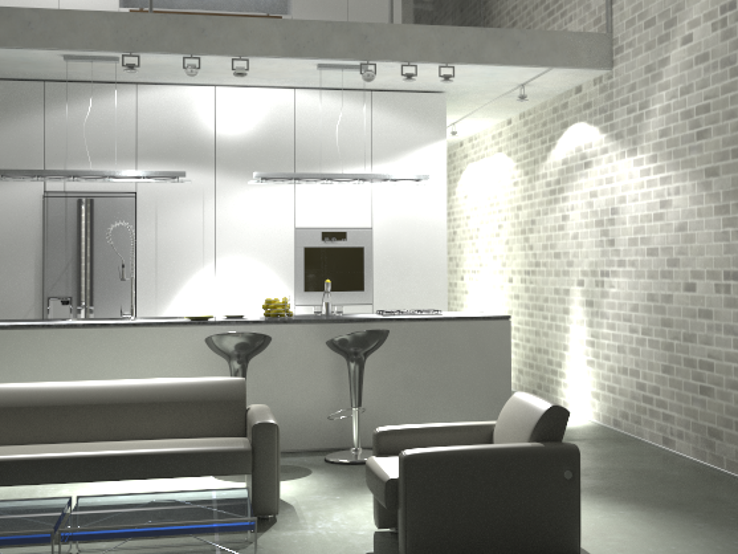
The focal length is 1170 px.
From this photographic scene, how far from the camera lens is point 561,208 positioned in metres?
11.0

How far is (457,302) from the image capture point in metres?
15.6

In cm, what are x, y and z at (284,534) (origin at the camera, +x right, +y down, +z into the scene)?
(-42, 131, 614)

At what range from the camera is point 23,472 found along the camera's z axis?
6.23 metres

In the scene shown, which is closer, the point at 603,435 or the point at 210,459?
the point at 210,459

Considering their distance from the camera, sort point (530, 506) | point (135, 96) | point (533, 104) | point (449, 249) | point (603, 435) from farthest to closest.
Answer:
point (449, 249) → point (533, 104) → point (135, 96) → point (603, 435) → point (530, 506)

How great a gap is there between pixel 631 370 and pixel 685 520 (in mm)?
3115

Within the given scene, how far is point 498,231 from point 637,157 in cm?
442

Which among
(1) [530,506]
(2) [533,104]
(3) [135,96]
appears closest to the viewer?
(1) [530,506]

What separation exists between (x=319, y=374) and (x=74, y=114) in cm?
343

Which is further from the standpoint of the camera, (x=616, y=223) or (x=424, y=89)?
(x=424, y=89)

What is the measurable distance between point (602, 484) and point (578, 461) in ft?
6.56

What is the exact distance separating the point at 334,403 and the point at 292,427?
1.16 feet

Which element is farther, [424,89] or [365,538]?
[424,89]

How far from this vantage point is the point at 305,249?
10724 mm

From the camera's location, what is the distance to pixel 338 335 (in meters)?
8.87

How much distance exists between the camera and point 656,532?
5.94 metres

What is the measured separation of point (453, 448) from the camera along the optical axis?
210 inches

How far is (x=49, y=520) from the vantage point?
5.40 metres

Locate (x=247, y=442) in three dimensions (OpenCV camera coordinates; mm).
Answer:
(-659, 901, 6586)

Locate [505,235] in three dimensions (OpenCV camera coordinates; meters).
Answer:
(1.53, -0.47, 13.09)

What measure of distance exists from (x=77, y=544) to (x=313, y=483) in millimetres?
1980

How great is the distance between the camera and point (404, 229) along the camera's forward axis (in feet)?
35.6
